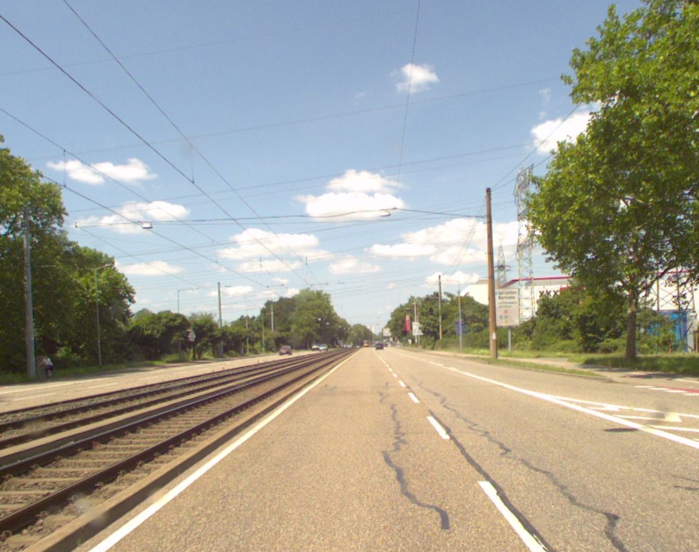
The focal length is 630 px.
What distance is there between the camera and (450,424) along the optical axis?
1116 centimetres

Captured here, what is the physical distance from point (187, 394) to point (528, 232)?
60.6 feet

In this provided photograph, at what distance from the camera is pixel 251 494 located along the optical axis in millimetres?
6352

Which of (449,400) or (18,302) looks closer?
(449,400)

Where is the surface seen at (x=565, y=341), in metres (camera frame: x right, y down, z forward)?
(20.66, 6.24, 58.77)

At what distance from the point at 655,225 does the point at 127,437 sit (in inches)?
994

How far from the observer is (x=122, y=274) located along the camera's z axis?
5956 centimetres

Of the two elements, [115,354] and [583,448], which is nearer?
[583,448]

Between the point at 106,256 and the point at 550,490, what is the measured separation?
5899cm

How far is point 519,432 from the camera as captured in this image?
1006 cm

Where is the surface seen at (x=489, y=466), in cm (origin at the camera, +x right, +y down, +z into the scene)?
(172, 230, 738)

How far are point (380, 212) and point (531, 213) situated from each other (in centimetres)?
874

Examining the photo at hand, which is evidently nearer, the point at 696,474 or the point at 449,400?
the point at 696,474

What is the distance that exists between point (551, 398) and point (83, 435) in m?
10.8

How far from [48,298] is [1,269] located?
3.73 m

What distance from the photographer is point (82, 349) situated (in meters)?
61.2

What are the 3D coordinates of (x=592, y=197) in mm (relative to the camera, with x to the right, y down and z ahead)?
(8017, -2467, 20714)

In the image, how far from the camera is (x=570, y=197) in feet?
78.3

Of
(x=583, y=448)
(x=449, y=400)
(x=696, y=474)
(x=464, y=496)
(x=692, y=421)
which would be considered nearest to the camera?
(x=464, y=496)

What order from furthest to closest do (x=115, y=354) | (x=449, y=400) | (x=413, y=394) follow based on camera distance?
(x=115, y=354)
(x=413, y=394)
(x=449, y=400)

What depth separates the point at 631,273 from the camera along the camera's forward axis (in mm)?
29318

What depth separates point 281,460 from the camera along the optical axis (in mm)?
8106

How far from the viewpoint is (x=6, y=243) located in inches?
1729
